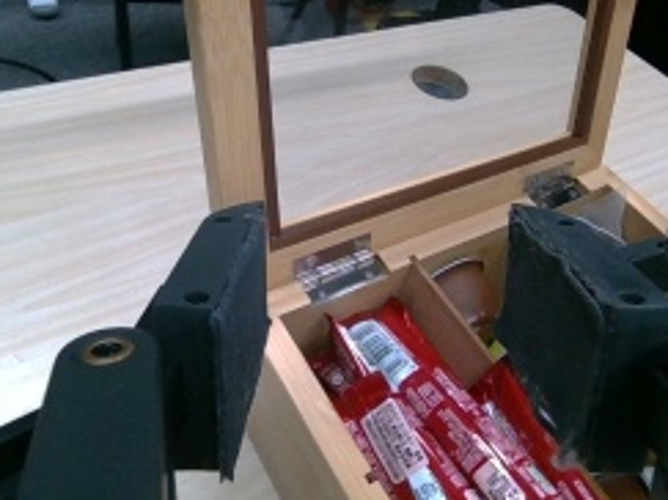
Tell me which of pixel <39, 320> and pixel <105, 353> sits nearer to the lens.
Pixel <105, 353>.
Estimate how far pixel <105, 353> lies from pixel <479, 347> in the physical scene. Answer in inches.
7.4 in.
Pixel <9, 72> is how far from the camera? Answer in inches.
52.5 in.
Where along the depth axis is pixel <94, 152>, counting from the camera? Answer in inches.
14.6 in.
Which is further off, pixel <509, 152> or pixel <479, 347>?
Pixel <509, 152>.
